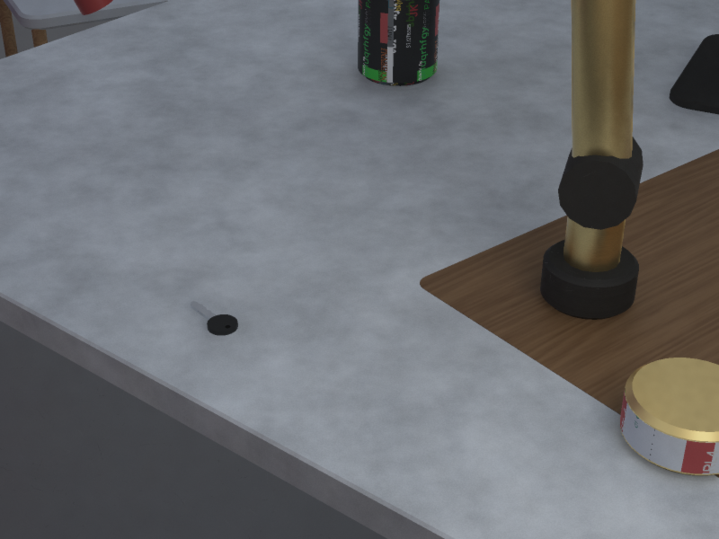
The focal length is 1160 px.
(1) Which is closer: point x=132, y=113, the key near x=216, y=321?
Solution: key near x=216, y=321
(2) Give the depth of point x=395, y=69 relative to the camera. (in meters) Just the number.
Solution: 1.24
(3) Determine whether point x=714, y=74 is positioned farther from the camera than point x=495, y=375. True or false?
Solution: True
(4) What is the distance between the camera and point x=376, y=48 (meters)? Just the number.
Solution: 1.23
